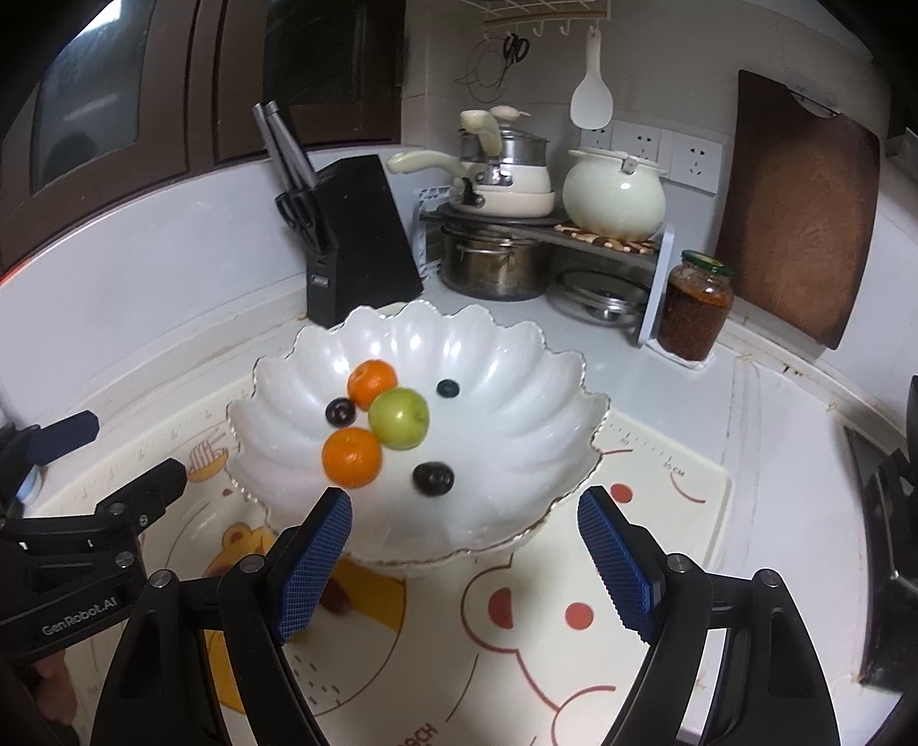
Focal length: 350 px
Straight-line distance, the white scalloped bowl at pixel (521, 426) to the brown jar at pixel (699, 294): 0.312 m.
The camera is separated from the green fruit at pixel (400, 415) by 0.263 m.
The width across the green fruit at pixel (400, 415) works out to 0.047 m.
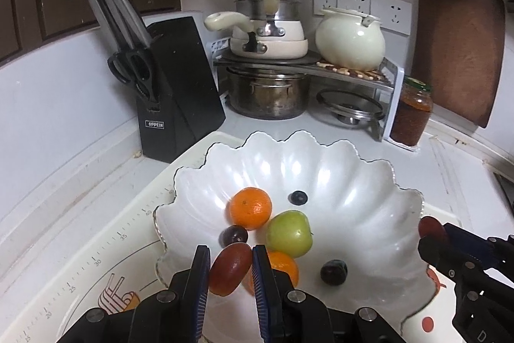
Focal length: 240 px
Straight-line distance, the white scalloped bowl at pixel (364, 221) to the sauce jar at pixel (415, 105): 0.314 m.
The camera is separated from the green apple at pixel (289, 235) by 0.215 m.
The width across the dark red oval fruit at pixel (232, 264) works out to 0.017 m.
